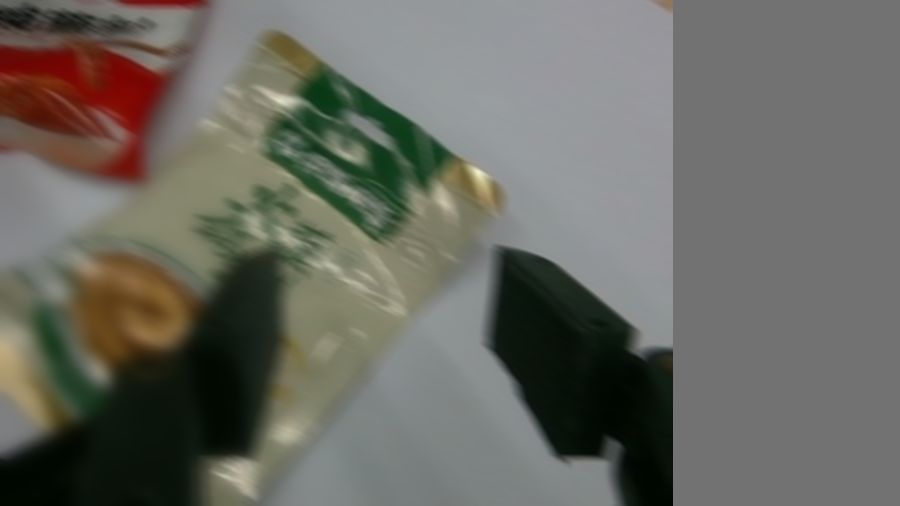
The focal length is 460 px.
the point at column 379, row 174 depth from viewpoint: 19.0 centimetres.
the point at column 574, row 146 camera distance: 23.5 centimetres.
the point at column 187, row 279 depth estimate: 16.0 centimetres.
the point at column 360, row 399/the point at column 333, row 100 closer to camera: The point at column 360, row 399.
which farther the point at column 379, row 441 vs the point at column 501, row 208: The point at column 501, row 208.
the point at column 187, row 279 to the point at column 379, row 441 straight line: 8.5 centimetres.
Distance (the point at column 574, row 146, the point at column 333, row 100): 13.3 centimetres.
